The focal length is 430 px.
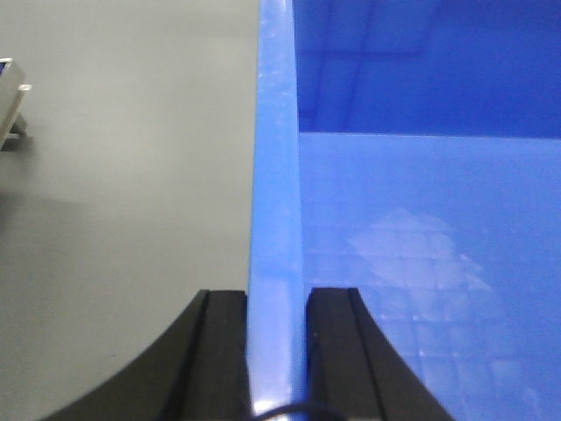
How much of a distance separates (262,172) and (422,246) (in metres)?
0.217

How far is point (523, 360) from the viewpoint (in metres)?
0.270

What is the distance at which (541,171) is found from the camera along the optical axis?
35.3cm

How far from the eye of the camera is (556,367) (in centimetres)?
22.8

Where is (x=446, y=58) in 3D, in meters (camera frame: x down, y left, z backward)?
(-0.088, -0.117, -0.290)

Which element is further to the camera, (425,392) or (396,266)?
(396,266)

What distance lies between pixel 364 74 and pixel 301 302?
224mm

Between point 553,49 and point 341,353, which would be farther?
point 553,49

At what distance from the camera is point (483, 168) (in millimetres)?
342

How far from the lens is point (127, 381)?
75 mm

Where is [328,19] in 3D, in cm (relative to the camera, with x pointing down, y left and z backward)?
(-11.0, -3.7, -28.0)

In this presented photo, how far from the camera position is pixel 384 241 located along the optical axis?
12.38 inches

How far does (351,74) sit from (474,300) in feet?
0.571

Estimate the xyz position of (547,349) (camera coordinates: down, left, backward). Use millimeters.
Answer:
(103, -179, -281)

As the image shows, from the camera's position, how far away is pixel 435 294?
0.294 metres

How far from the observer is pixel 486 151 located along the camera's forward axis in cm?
35.1

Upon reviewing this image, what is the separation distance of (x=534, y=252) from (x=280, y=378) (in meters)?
0.292

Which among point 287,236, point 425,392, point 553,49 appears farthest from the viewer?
point 553,49

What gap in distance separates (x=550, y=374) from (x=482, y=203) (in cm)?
11.6

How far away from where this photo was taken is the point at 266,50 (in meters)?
0.161

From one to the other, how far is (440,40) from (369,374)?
0.262 metres

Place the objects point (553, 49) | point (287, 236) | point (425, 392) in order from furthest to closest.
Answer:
point (553, 49) > point (287, 236) > point (425, 392)

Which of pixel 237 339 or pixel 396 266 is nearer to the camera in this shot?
pixel 237 339
